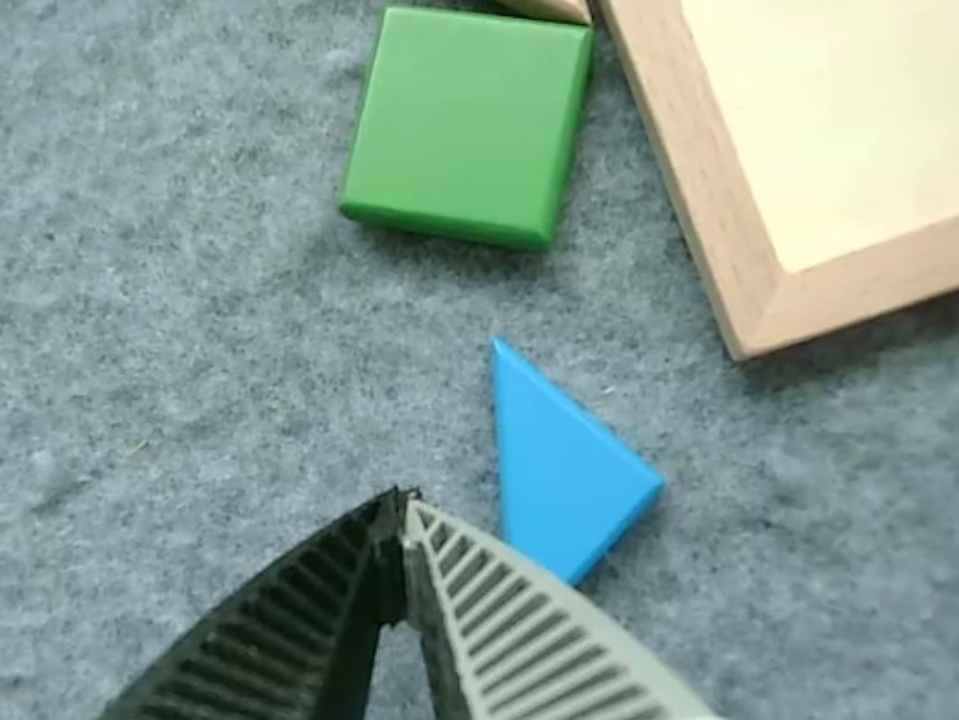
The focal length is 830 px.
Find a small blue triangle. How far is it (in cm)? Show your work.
Location: (575, 485)
Opposite edges: (502, 505), (582, 409)
Size in the image = √((582 − 502)² + (505 − 409)²) = 125 px
Real size ≈ 1.9 cm
Depth = focal length × real size ÷ size in the image = 830 × 1.9 ÷ 125 = 12.6 cm
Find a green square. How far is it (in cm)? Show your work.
Location: (473, 94)
Opposite edges: (445, 233), (487, 15)
Size in the image = √((487 − 445)² + (233 − 15)²) = 222 px
Real size ≈ 3.6 cm
Depth = focal length × real size ÷ size in the image = 830 × 3.6 ÷ 222 = 13.5 cm
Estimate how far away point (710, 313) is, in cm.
13.3
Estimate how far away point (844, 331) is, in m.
0.130
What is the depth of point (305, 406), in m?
0.143
